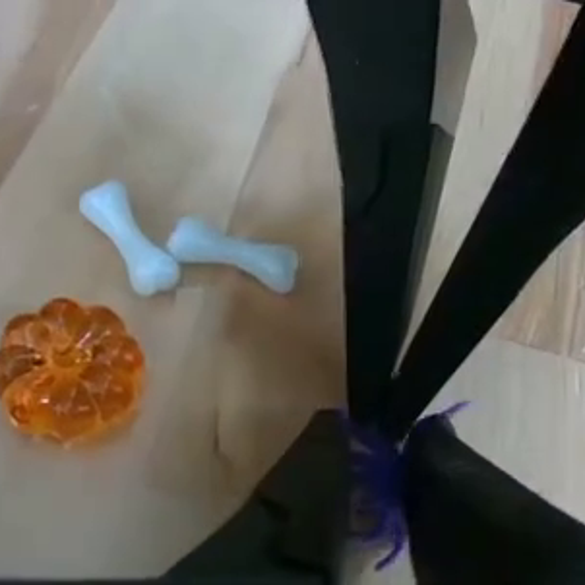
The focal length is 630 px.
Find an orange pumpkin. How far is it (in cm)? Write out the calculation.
Location: (66, 374)
Endpoints: (3, 401), (133, 342)
Apparent span = √((133 − 3)² + (401 − 342)²) = 143 px
True span ≈ 2.0 cm
Distance = focal length × true span ÷ apparent span = 630 × 2.0 ÷ 143 = 8.8 cm
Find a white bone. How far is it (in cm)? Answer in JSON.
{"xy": [152, 268], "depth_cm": 10.3}
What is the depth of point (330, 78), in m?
0.081
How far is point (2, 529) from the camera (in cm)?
8.0
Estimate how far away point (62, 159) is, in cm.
11.0
